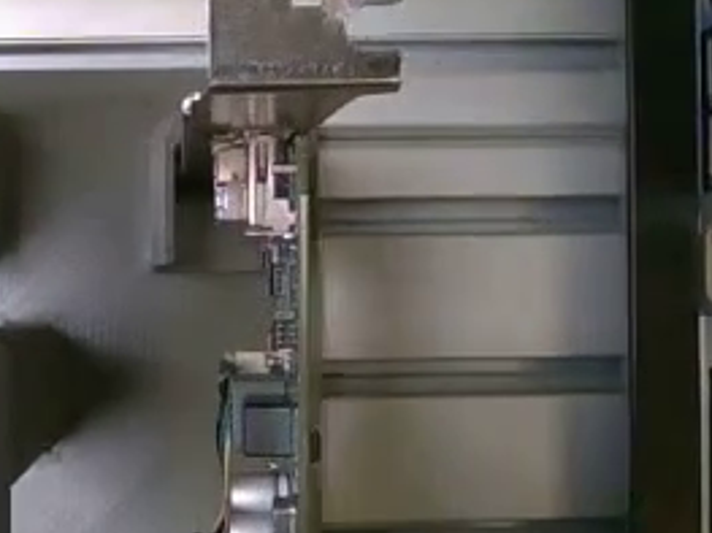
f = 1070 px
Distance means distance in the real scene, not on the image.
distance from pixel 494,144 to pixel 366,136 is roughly 3.1 cm
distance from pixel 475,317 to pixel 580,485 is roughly 4.8 cm
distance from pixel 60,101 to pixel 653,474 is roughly 16.2 cm
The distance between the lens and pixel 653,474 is 25.5 cm.
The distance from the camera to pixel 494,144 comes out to 27.0 cm.
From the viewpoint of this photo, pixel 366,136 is 26.5 cm away.
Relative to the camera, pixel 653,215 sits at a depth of 25.7 cm.
